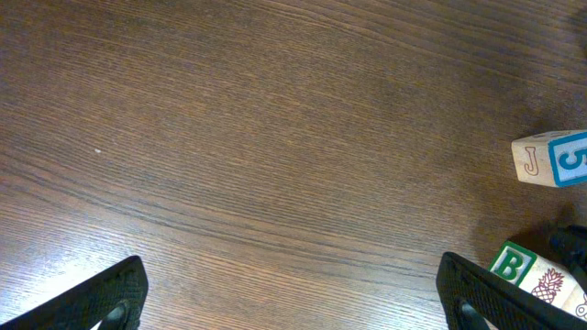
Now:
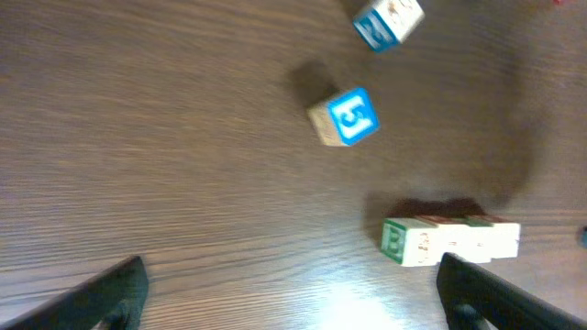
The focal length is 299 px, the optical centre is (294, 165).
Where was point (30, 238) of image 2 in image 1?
[251, 195]
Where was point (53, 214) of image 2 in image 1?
[270, 180]
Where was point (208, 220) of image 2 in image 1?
[385, 222]
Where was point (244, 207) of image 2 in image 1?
[420, 219]
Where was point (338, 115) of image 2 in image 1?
[556, 154]
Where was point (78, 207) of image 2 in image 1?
[288, 180]
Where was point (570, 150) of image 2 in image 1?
out of view
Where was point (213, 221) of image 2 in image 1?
[388, 224]
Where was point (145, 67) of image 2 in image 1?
[369, 74]
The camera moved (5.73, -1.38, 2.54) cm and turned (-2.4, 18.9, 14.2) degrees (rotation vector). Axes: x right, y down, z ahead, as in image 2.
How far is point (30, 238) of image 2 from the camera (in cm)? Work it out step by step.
Match in image 1: (251, 195)
Lens distortion: small
Corrected for the turn = (251, 195) rotated by (2.4, -18.9, -14.2) degrees = (151, 209)
Parallax in x = 151 − 30 = 121 px
Pixels from centre = 151 − 294 = -143 px
Depth = (focal length × move right − pixels from centre × move ahead) ÷ parallax = (299 × 5.73 − (-143) × 2.54) ÷ 121 = (1713.27 − (-363.22)) ÷ 121 = 2076.49 ÷ 121 = 17.2 cm
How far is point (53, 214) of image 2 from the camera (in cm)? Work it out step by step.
Match in image 1: (270, 180)
Lens distortion: small
Corrected for the turn = (270, 180) rotated by (2.4, -18.9, -14.2) degrees = (169, 187)
Parallax in x = 169 − 53 = 116 px
Pixels from centre = 169 − 294 = -125 px
Depth = (focal length × move right − pixels from centre × move ahead) ÷ parallax = (299 × 5.73 − (-125) × 2.54) ÷ 116 = (1713.27 − (-317.5)) ÷ 116 = 2030.77 ÷ 116 = 17.5 cm
